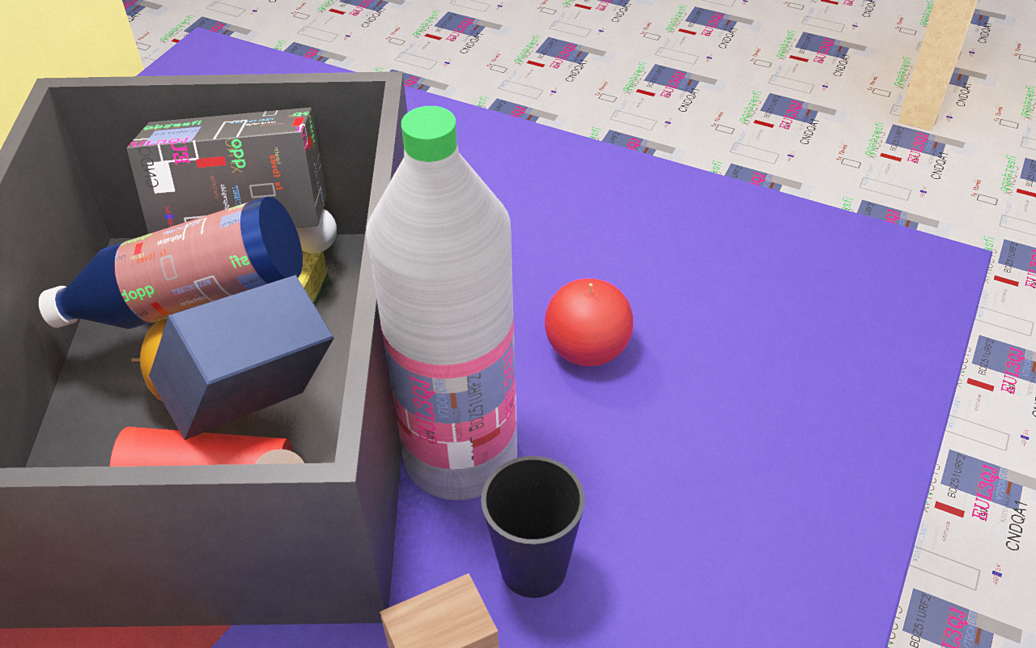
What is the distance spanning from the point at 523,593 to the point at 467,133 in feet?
1.725

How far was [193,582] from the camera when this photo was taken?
67.5cm

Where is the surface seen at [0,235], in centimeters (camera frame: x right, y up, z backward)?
(-38.0, 6.5, -77.3)

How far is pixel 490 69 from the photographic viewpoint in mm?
2711

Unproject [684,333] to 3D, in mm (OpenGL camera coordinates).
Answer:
(141, -8, -892)

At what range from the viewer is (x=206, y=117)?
0.861 m

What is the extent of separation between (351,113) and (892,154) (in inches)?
74.14

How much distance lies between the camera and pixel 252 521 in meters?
0.621

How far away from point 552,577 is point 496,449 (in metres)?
0.101

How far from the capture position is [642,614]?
71.9cm

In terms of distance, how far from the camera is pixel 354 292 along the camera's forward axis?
3.039 feet

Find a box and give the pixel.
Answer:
[228,166]

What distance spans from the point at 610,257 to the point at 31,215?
1.585 feet

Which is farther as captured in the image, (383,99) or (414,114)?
(383,99)

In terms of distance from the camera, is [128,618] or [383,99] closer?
[128,618]

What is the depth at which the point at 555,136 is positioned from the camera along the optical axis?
3.533 ft

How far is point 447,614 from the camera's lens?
0.651m

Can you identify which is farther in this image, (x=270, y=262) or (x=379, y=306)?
(x=270, y=262)
